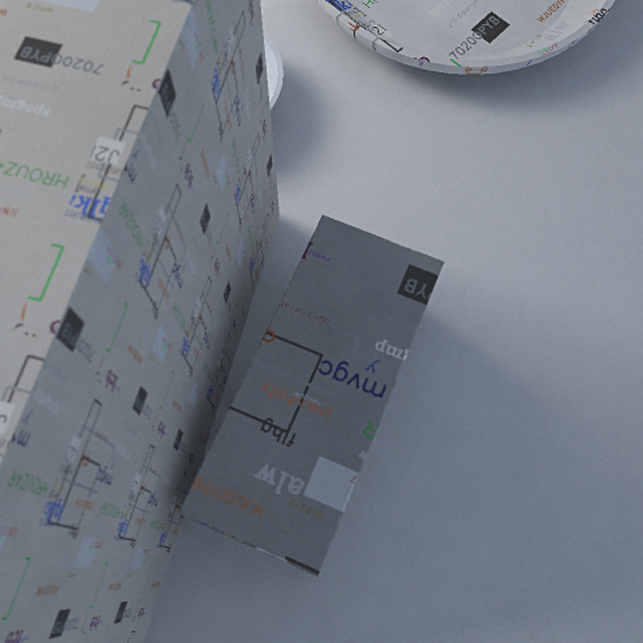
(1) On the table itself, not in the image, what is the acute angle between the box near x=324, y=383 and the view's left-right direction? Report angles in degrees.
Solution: 67 deg.
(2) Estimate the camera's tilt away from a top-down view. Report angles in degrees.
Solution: 20 deg.
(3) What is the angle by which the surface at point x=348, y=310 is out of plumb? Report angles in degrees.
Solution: 90 deg.
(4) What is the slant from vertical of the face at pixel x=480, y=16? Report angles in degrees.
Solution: 90 deg.
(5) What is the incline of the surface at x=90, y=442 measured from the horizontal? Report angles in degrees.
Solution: 90 deg.
